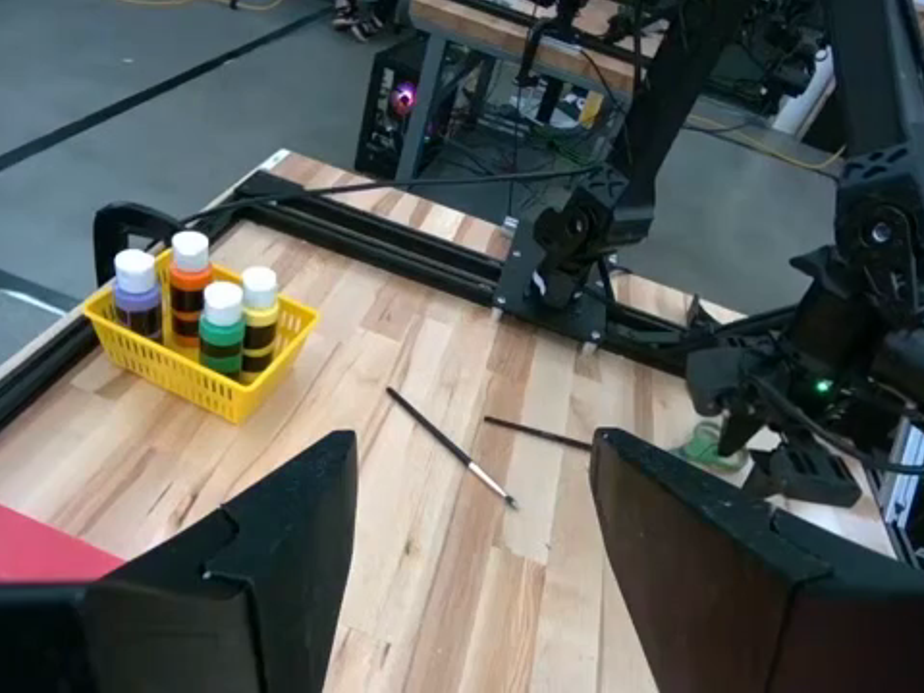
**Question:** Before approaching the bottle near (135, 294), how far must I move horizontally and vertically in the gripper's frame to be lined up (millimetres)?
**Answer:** Left by 230 mm / down by 63 mm

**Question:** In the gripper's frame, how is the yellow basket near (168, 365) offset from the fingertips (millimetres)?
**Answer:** Left by 209 mm / down by 117 mm / forward by 345 mm

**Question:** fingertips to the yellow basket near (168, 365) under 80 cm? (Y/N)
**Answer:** Y

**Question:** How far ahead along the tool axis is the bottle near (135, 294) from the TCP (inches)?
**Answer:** 13.9 in

